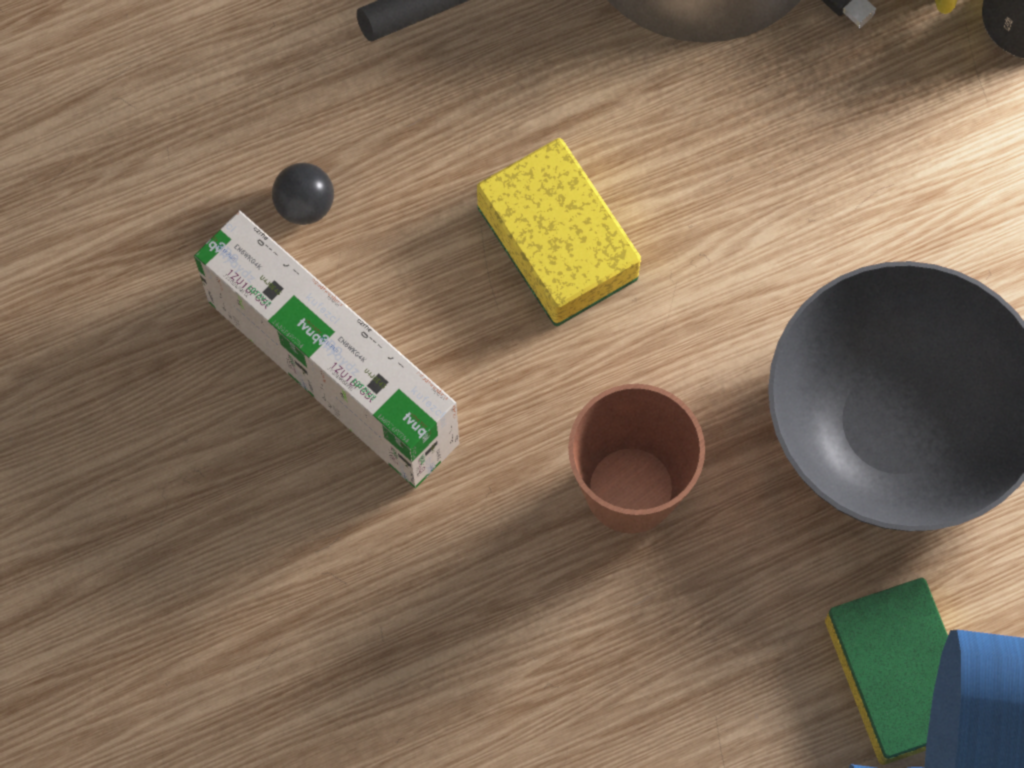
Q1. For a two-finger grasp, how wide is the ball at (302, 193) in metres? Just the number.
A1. 0.04

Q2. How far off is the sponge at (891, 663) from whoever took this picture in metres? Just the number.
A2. 1.62

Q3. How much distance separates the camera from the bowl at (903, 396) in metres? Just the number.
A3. 1.70

